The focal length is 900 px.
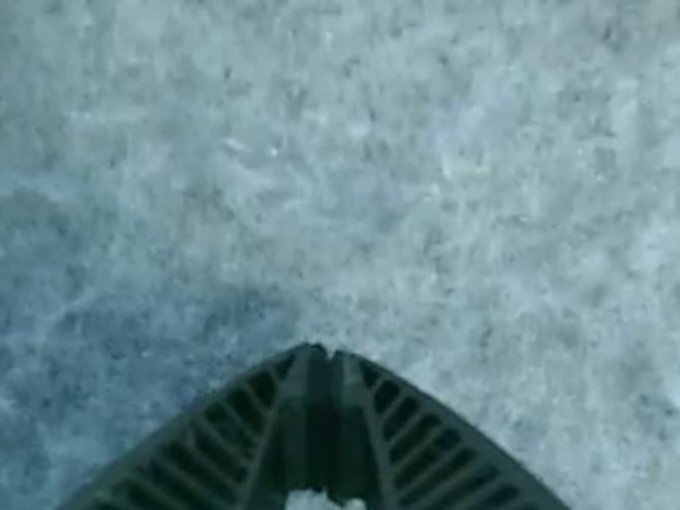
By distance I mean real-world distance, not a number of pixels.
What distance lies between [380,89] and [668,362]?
0.208ft

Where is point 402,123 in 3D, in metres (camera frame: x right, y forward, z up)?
(0.010, 0.148, 0.022)

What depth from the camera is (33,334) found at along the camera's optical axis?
0.146 m

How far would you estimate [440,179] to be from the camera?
14.6 centimetres

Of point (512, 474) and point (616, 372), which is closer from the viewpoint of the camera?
point (512, 474)

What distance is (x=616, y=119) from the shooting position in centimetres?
14.6

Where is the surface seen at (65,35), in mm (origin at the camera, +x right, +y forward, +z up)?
(-46, 153, 37)

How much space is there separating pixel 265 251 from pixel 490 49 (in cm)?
5.0

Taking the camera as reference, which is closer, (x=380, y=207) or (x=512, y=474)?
(x=512, y=474)

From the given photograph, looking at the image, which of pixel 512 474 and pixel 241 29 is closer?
pixel 512 474

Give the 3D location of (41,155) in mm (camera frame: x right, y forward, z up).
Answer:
(-49, 150, 16)

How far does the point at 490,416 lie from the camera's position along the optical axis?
14.1 centimetres

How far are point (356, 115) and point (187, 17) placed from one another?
0.110ft

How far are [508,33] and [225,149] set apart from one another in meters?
0.051

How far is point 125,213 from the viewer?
0.486 feet

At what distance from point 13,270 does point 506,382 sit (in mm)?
80

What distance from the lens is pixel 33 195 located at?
149mm

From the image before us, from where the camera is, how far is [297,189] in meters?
0.147

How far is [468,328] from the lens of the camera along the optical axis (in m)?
0.143

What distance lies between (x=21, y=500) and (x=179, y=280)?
4.0 centimetres

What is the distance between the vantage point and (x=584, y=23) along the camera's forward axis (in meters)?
0.149
